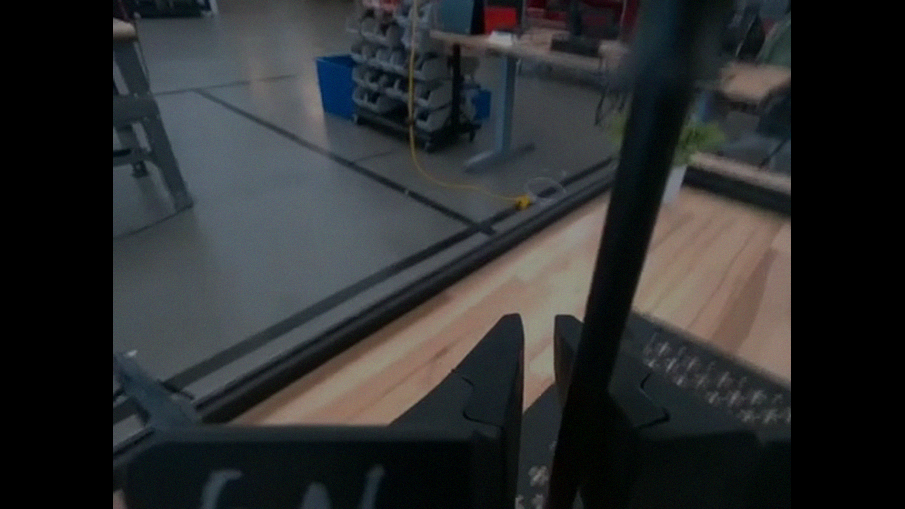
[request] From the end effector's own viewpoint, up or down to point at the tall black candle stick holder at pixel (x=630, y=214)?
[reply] up
